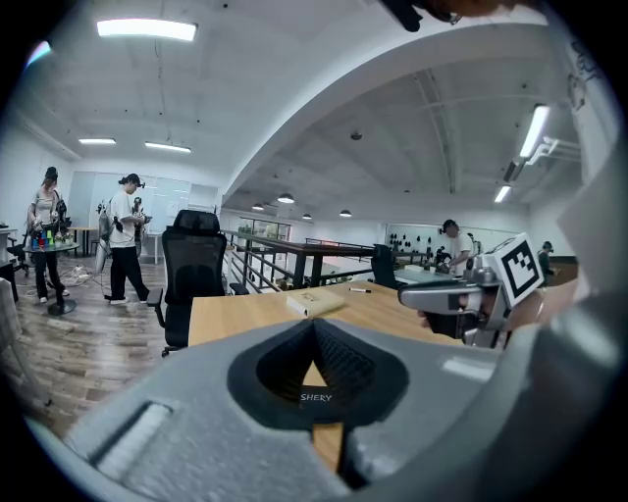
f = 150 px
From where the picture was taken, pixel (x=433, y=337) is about 17 inches away.
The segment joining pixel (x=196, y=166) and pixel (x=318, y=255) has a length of 223 inches.
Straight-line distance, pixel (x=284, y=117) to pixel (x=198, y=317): 74 inches.
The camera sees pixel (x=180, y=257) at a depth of 35 inches.
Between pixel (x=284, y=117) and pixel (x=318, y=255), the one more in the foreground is pixel (x=318, y=255).
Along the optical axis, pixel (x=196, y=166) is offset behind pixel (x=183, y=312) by 121 inches.
